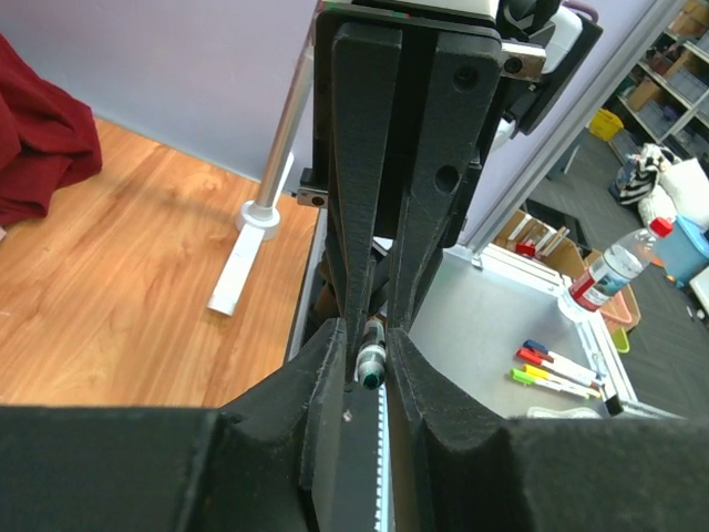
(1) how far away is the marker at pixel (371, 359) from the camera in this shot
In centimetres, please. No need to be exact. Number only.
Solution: 16
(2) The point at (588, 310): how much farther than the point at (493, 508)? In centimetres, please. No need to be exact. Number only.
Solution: 80
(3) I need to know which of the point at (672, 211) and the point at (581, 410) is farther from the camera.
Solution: point at (672, 211)
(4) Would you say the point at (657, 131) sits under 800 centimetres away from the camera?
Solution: yes
